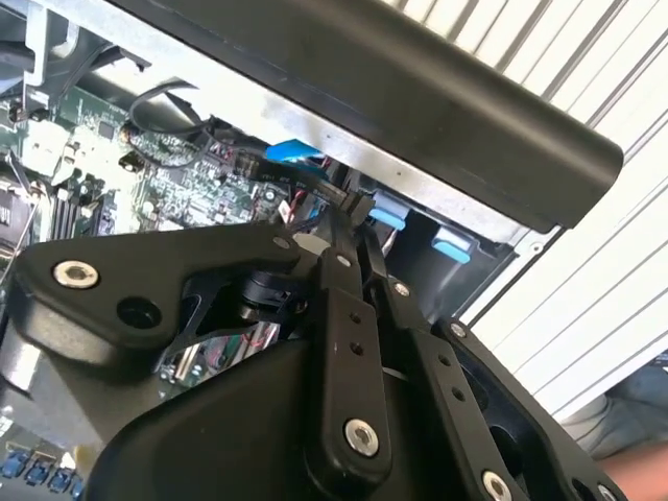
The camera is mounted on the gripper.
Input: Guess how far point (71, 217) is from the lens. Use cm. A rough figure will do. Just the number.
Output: 34
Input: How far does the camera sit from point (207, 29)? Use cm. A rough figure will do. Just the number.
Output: 13
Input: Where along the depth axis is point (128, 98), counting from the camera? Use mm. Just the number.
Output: 307
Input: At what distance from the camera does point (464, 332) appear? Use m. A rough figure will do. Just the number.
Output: 0.12
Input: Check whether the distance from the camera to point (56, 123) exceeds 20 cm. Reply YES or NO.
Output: YES
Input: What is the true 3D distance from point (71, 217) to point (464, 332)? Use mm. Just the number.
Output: 347
